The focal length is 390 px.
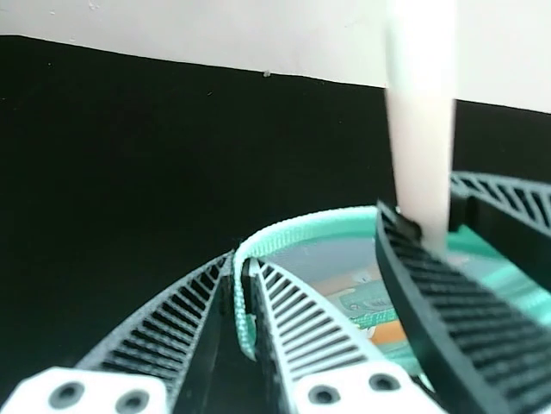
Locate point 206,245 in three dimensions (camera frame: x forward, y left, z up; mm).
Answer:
(320, 57, -32)

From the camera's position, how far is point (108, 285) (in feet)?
1.02

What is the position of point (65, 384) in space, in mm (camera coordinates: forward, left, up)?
(72, 39, -33)

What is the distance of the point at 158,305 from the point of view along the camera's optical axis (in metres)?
0.11

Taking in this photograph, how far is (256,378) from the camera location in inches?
11.41

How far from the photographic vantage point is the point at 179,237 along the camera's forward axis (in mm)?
322

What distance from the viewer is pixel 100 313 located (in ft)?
1.00

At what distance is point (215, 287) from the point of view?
126 mm

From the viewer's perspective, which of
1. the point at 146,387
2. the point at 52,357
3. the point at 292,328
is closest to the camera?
the point at 146,387

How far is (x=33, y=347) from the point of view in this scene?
0.975ft

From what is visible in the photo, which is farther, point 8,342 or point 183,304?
point 8,342

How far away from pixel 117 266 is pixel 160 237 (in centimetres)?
4.0

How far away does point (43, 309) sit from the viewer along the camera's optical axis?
0.31 m

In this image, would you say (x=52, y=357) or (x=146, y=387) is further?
(x=52, y=357)

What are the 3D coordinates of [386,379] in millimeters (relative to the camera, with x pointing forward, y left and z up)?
(76, -22, -33)

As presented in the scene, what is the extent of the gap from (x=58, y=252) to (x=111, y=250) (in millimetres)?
43

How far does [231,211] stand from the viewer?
12.95 inches

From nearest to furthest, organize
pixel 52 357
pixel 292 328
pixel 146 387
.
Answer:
1. pixel 146 387
2. pixel 292 328
3. pixel 52 357

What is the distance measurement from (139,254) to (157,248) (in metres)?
0.01

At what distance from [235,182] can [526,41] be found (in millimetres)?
303

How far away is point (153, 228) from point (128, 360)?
0.24m

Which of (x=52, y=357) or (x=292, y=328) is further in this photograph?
(x=52, y=357)

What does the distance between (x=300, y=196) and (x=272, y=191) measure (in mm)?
24
